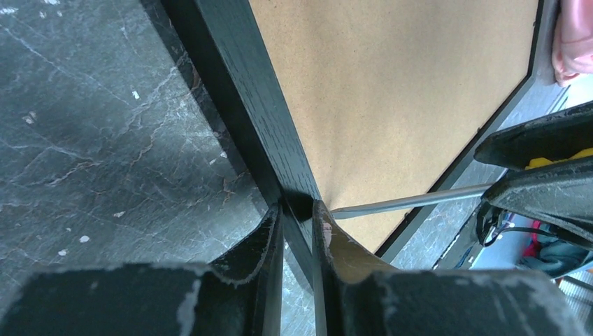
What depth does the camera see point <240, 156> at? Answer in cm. 14.2
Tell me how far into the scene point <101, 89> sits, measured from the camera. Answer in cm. 9.9
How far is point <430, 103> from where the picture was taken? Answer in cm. 22.4
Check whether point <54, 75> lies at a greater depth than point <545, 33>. no
